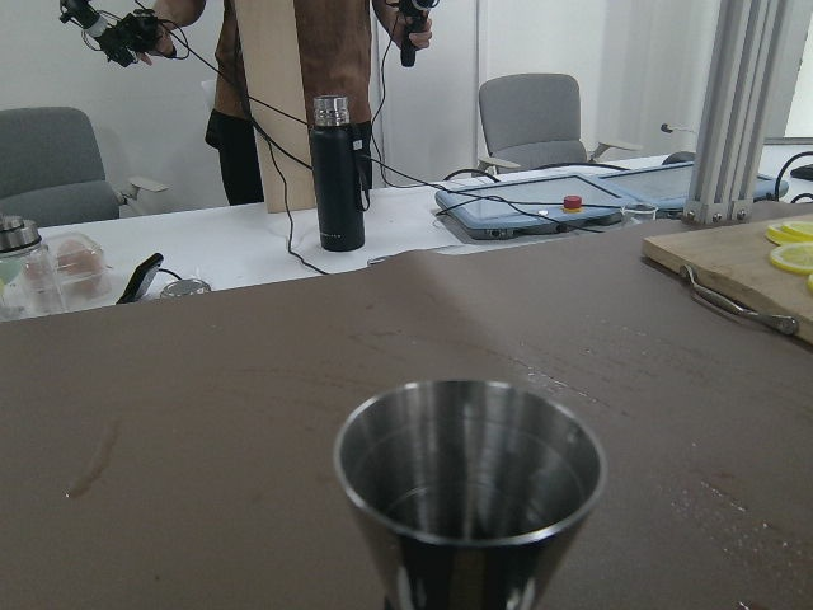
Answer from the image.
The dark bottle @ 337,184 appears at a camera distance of 0.872 metres.
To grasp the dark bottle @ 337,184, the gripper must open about 0.065 metres.
